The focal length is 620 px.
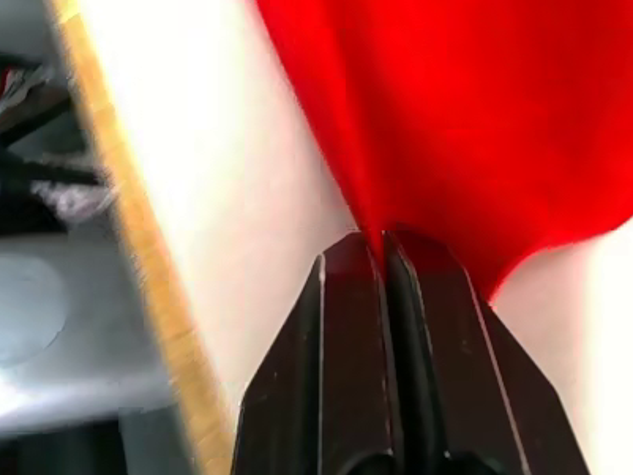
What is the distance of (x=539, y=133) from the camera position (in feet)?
0.322

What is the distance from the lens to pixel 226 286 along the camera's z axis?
114 mm

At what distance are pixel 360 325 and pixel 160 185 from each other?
0.072 metres

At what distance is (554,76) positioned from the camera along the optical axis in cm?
10.0

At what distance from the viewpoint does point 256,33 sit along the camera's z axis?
121mm

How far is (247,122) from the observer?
119 mm

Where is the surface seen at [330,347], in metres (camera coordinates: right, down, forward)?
(0.002, 0.011, 0.065)

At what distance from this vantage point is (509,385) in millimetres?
61

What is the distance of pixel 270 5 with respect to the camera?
12.1cm

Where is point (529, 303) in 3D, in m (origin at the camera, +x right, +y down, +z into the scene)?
(0.033, 0.010, 0.095)

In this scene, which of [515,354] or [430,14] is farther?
[430,14]

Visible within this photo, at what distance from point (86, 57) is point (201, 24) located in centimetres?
2.9

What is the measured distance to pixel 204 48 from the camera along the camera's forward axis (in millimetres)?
128

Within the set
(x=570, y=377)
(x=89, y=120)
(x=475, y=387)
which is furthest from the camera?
(x=89, y=120)

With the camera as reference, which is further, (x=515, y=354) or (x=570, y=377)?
(x=570, y=377)

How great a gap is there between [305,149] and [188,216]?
2.8 centimetres

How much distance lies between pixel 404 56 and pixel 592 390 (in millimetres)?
63

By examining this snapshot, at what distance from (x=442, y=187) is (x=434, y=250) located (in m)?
0.022

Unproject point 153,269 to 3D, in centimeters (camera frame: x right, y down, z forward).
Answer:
(-3.1, 0.6, 11.9)

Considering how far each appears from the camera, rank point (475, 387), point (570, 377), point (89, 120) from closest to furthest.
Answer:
point (475, 387) < point (570, 377) < point (89, 120)

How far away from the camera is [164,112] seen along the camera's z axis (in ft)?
0.426

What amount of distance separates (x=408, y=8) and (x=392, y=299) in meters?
0.060
